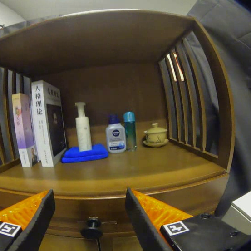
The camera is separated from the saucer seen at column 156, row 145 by 48.7 centimetres.
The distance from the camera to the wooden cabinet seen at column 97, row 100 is 55.5 centimetres.
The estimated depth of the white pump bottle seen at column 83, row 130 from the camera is 44.9 centimetres.
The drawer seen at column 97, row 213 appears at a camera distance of 20.8 centimetres.
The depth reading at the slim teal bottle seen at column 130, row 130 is 48.1 centimetres.
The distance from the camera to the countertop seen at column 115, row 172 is 29.8 centimetres.
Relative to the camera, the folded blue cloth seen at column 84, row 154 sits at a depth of 39.9 centimetres.
